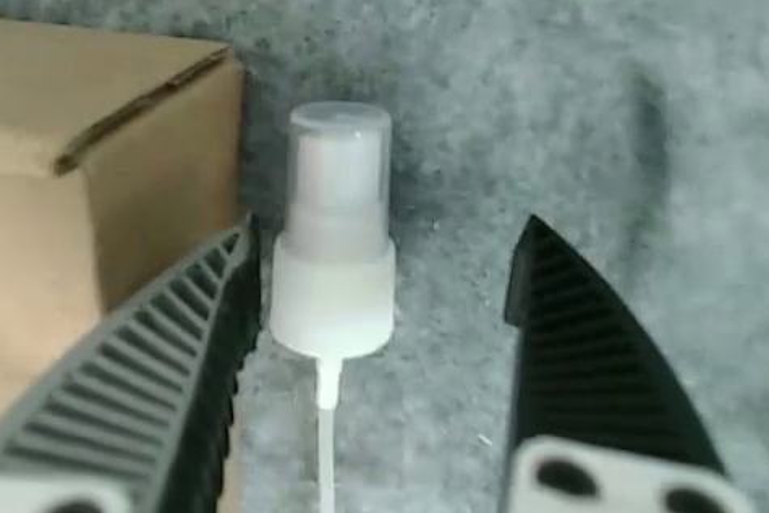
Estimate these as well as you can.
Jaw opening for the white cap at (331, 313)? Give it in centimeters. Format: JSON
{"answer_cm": 1.8}
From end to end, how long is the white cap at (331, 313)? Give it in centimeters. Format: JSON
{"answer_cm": 4.7}
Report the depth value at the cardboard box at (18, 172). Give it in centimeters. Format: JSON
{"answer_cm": 10.4}
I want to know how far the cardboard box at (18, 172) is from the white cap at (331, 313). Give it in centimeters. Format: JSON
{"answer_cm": 5.8}
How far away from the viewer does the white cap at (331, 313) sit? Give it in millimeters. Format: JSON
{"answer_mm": 131}
